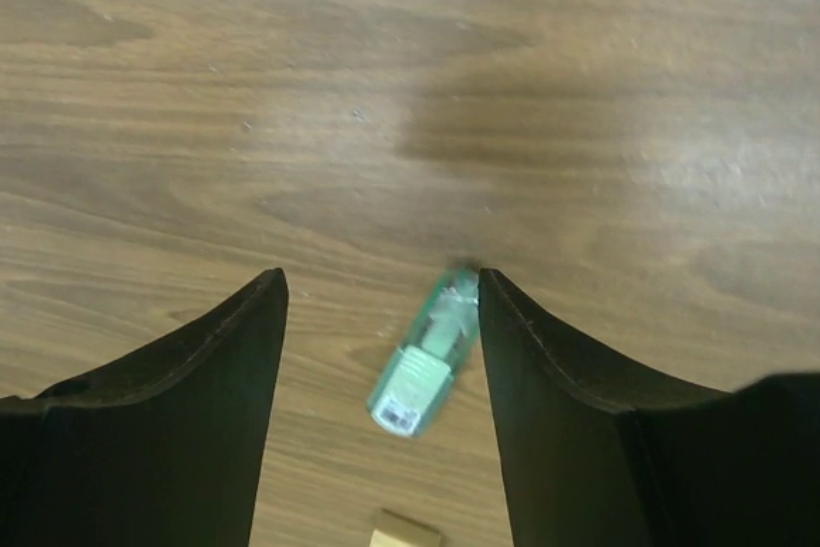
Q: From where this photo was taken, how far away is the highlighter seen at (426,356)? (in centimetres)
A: approx. 21 centimetres
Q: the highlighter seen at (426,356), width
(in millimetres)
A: approx. 24 millimetres
